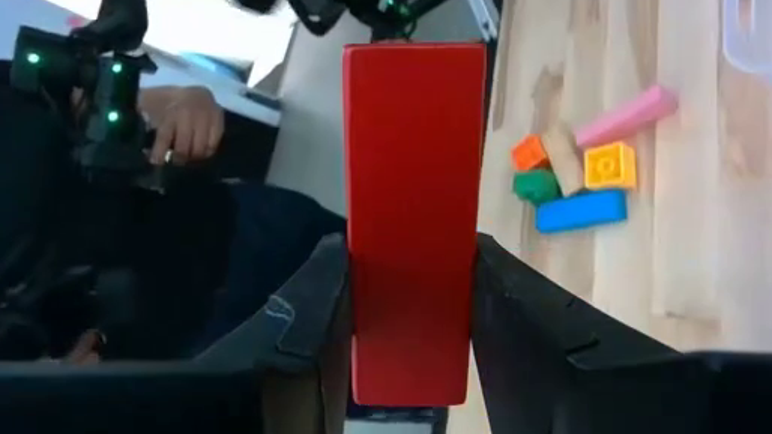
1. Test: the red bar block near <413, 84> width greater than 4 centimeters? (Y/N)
N
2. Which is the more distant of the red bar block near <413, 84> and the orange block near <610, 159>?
Checking the red bar block near <413, 84> against the orange block near <610, 159>, the farther from the camera turns out to be the orange block.
